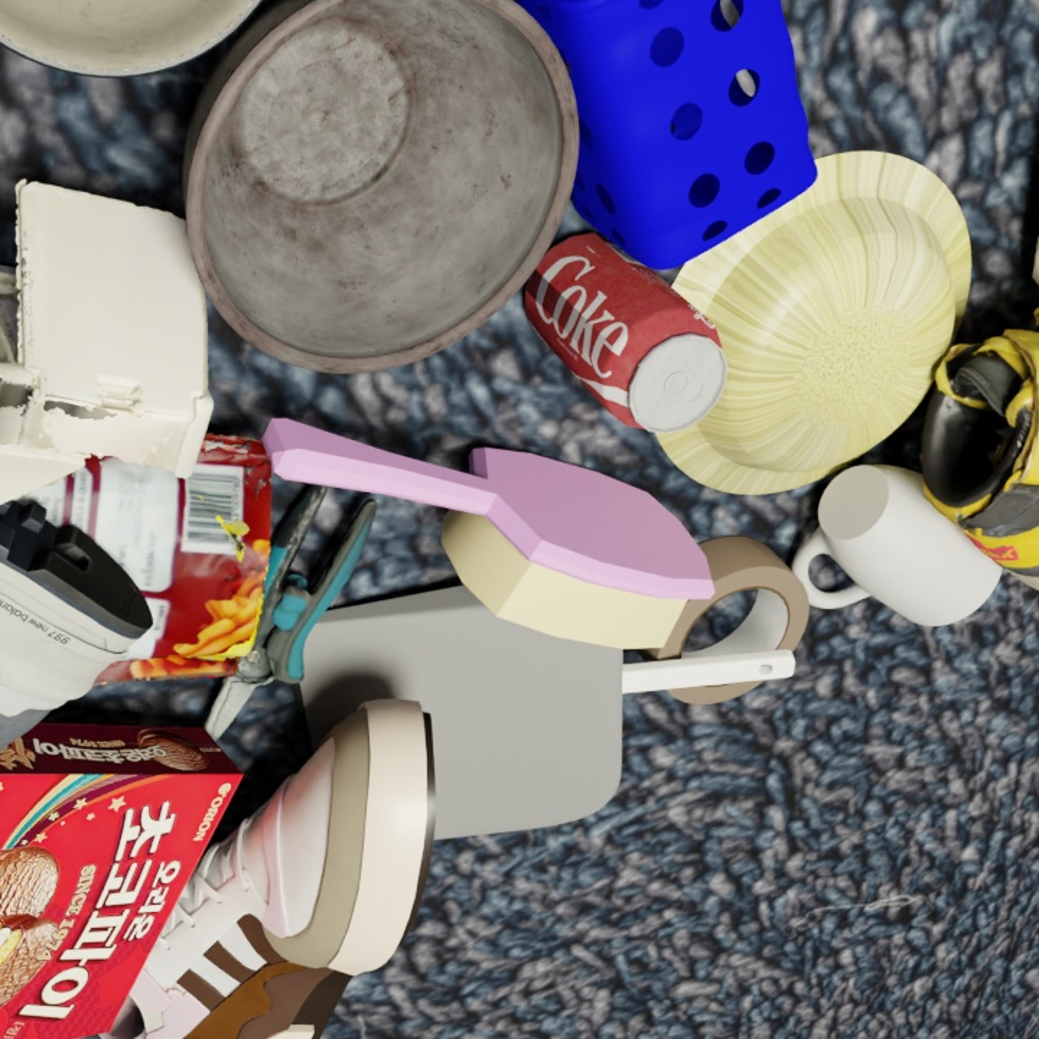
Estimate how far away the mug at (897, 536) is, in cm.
72.2
